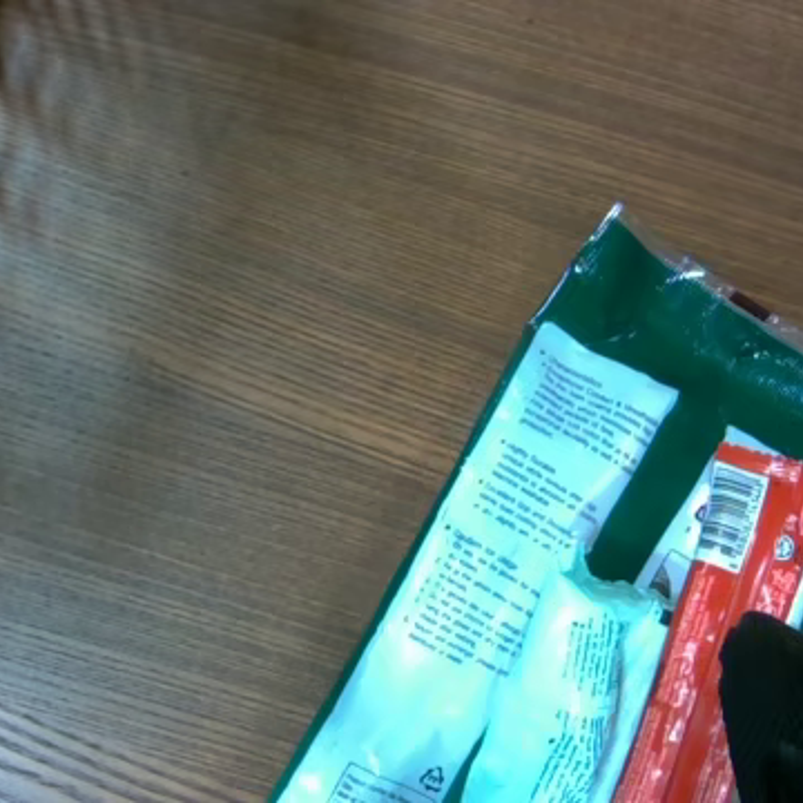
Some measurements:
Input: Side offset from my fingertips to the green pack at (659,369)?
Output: Right by 10.9 centimetres.
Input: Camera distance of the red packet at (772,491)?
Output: Approximately 21.9 centimetres.
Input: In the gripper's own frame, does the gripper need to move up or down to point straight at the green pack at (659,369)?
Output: Down.
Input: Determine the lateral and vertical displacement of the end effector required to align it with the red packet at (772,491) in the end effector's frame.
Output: Right by 13.1 centimetres, down by 4.8 centimetres.
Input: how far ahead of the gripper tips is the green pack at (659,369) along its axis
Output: Approximately 15.9 centimetres.
